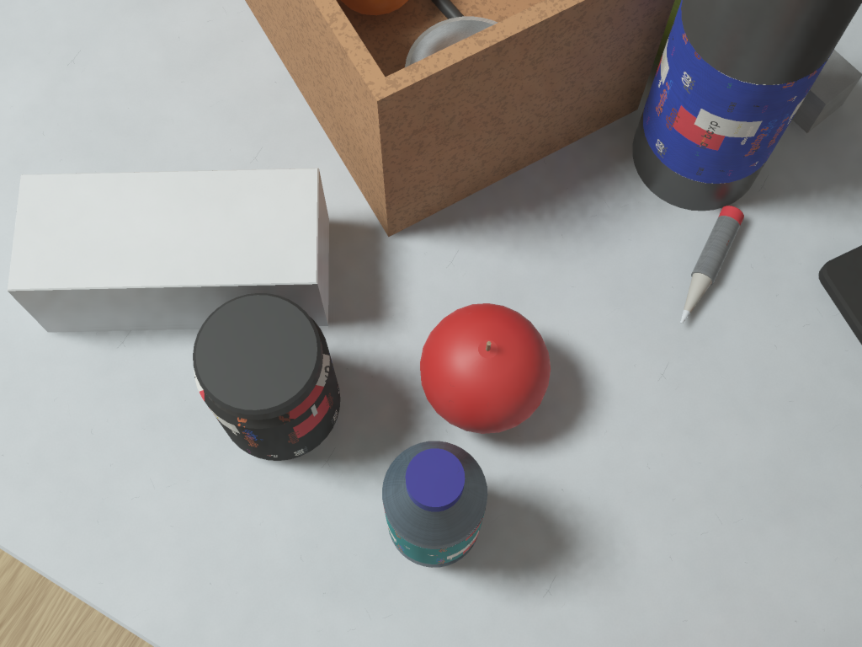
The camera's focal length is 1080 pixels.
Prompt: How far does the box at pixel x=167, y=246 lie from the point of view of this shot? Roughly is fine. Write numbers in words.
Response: twenty-five inches

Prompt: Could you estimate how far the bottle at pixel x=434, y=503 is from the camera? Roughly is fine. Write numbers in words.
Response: twenty-one inches

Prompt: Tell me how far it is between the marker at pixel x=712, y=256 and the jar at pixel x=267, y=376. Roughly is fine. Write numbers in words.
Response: twelve inches

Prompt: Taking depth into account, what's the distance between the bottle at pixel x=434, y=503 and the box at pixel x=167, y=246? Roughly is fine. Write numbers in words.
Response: nine inches

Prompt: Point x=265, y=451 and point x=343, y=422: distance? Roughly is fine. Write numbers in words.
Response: two inches

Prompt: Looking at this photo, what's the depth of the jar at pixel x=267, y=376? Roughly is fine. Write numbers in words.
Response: twenty-three inches

